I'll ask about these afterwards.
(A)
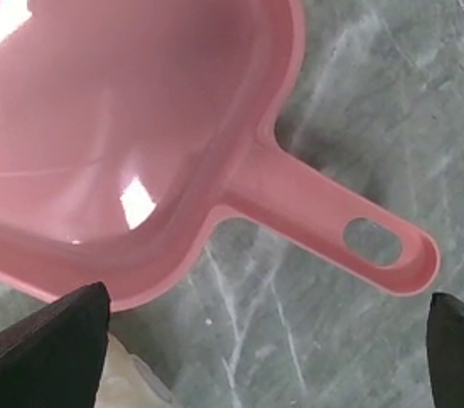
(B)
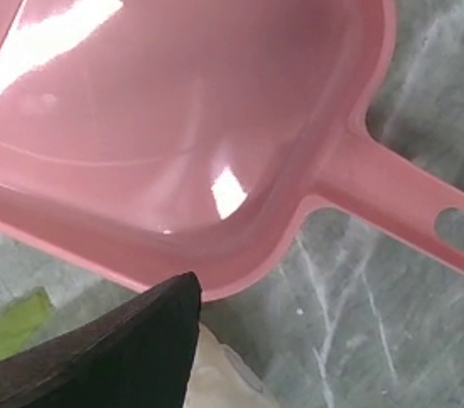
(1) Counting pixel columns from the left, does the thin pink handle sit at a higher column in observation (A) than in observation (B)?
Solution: no
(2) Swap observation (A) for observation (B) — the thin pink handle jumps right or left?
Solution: right
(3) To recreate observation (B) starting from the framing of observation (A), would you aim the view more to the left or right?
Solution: left
